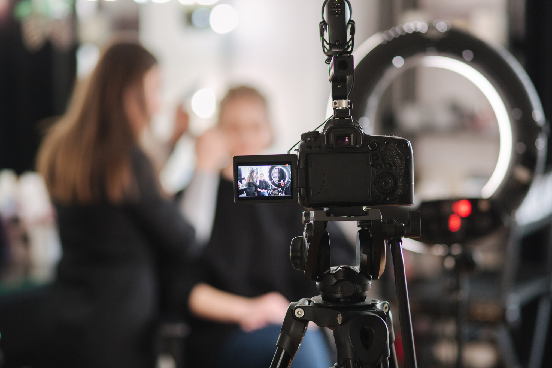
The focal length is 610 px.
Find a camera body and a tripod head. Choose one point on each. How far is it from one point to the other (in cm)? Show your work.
Camera body: pixel (333, 169), depth ≈ 82.5 cm
Tripod head: pixel (366, 251), depth ≈ 85.2 cm
Gap across the image ≈ 12.4 cm
Depth gap = 85.2 − 82.5 = 2.7 cm
Total distance = √(gap across the image² + depth gap²) = √(12.4² + 2.7²) = 12.7 cm
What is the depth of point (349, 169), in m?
0.826
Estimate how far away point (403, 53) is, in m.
1.092
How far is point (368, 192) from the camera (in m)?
0.826
